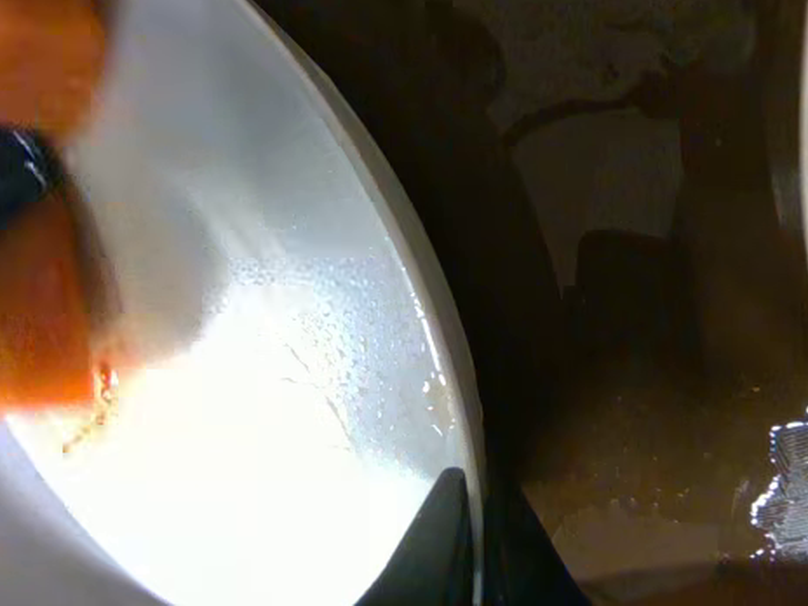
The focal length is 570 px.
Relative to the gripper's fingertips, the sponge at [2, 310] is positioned 3.8 inches left, 0.8 inches up and 1.1 inches forward.
